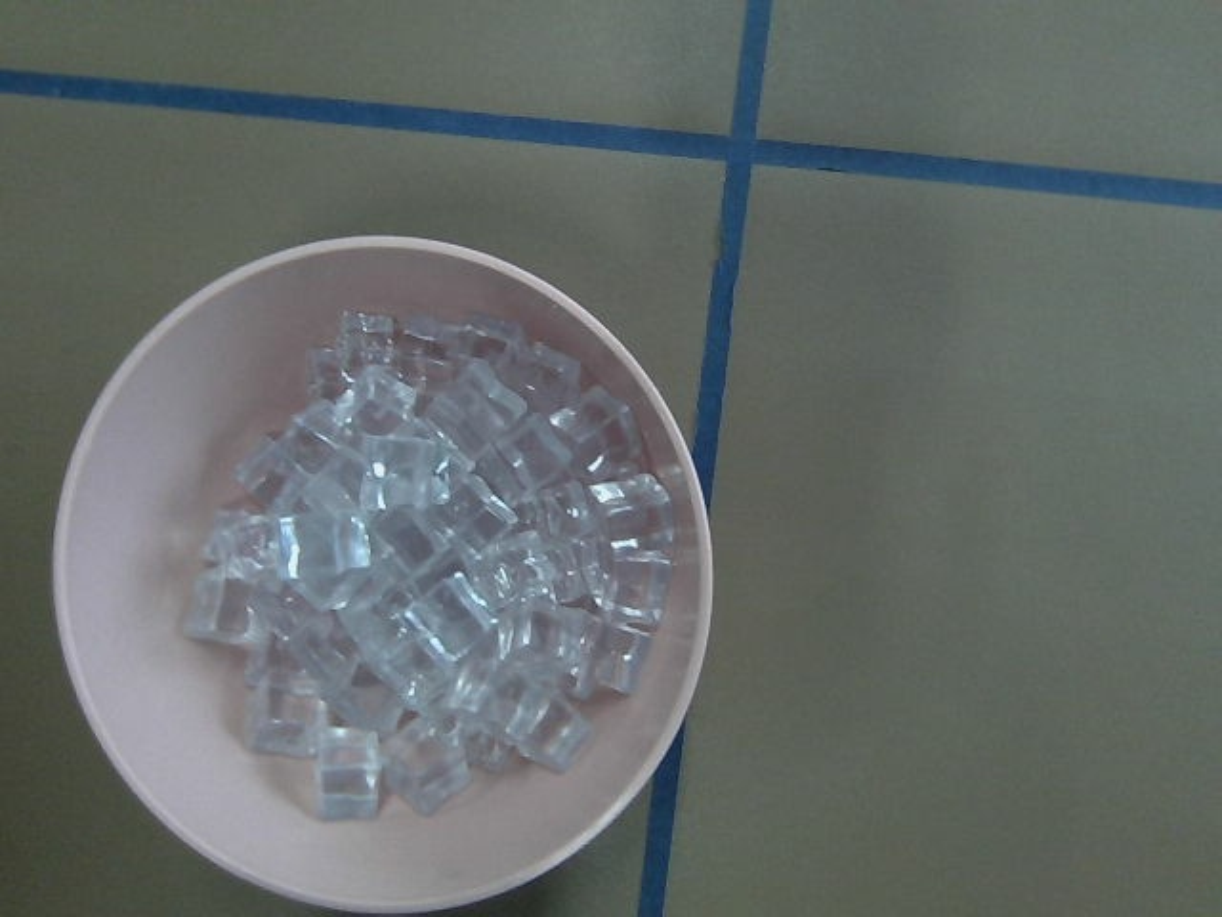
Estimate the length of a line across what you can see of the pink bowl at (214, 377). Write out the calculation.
Physical size ≈ 20.7 cm
Opposite edges: (54, 574), (711, 574)
Size in pixels = 711 − 54 = 657 px
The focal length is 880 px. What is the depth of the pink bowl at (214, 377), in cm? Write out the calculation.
Depth = focal length × physical size / size in pixels = 880 × 20.7 / 657 = 27.7 cm
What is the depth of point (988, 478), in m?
0.351
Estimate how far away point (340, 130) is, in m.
0.370
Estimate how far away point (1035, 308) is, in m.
0.351
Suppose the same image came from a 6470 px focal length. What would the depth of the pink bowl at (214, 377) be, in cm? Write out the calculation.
Depth = focal length × physical size / size in pixels = 6470 × 20.7 / 657 = 203.8 cm
